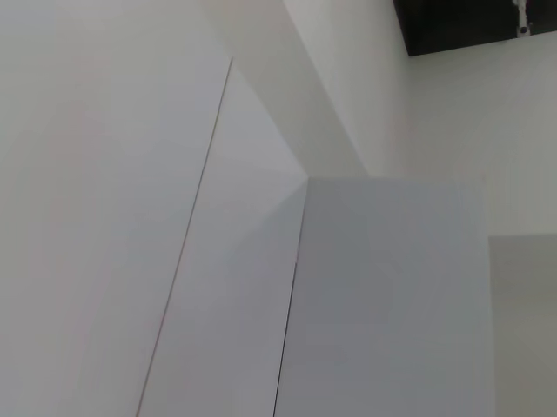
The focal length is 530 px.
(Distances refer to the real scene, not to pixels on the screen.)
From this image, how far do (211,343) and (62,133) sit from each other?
409 mm

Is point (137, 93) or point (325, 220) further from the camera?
point (325, 220)

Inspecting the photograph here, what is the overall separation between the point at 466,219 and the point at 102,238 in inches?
30.77

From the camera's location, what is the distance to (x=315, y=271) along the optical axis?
115.7cm

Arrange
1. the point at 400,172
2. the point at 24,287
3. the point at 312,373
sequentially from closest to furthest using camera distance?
the point at 24,287 < the point at 312,373 < the point at 400,172

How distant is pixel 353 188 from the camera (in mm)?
1265

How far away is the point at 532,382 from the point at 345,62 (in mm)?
1319

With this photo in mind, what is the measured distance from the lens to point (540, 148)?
2427 mm

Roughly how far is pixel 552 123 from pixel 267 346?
2.061 m

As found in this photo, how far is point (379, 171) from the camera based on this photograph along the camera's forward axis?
6.941 ft

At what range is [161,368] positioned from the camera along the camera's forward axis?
0.713 m

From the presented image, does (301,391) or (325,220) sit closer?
(301,391)

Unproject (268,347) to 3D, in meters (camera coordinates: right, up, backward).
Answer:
(-0.009, -0.260, -1.016)

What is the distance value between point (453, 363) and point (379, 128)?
1.388 metres

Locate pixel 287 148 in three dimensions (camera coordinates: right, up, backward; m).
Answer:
(0.034, 0.148, -1.231)

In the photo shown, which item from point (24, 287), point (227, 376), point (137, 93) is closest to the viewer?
point (24, 287)

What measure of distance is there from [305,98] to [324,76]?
0.773 ft

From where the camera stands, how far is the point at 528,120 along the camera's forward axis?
253.4 cm

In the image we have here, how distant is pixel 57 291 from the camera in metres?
0.561

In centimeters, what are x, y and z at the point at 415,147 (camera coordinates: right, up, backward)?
(73.2, 33.2, -273.6)

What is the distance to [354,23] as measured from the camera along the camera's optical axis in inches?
78.47

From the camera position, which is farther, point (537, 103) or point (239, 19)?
point (537, 103)

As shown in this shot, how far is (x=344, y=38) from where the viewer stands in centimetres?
184.2
